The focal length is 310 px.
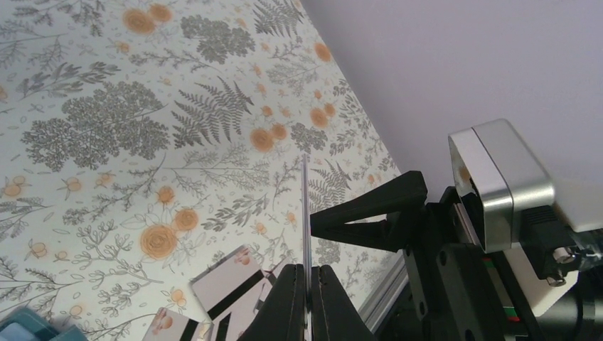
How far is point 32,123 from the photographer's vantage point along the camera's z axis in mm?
319

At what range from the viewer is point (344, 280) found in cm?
50.2

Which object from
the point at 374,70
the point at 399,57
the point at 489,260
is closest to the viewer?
the point at 489,260

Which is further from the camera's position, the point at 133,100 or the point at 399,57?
the point at 399,57

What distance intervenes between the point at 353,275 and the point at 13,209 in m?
0.448

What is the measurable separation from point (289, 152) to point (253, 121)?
0.079 m

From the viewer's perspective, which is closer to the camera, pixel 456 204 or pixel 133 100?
pixel 456 204

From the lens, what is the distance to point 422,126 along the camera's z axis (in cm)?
68.5

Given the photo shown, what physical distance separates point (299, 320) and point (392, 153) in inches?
26.68

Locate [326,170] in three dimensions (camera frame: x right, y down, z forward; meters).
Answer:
(0.042, 0.001, 0.558)

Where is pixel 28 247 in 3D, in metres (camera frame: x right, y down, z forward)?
(-0.258, 0.073, 0.286)

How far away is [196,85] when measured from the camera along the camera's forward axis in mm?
452

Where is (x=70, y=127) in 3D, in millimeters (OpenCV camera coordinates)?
(-258, -47, 338)

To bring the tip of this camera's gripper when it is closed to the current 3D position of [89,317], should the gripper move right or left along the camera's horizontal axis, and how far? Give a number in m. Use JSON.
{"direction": "left", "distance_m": 0.210}

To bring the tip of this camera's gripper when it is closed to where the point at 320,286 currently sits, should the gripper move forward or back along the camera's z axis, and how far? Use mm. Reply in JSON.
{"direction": "back", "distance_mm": 19}

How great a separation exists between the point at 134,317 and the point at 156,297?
0.089ft

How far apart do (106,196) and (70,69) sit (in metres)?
0.157

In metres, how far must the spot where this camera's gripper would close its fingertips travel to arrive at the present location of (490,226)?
0.077

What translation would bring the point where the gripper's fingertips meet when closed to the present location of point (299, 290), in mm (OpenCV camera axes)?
(-3, -4, -17)

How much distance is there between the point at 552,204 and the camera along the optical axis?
4.21 inches

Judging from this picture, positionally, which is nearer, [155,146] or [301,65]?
[155,146]

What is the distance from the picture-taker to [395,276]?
0.580 m

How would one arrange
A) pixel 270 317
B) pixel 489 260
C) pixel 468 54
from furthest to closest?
1. pixel 468 54
2. pixel 489 260
3. pixel 270 317

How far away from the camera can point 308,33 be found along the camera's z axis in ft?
2.154

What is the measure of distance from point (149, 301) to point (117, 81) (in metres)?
0.269

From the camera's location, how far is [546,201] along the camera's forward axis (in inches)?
4.17

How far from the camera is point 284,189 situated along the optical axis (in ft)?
1.598
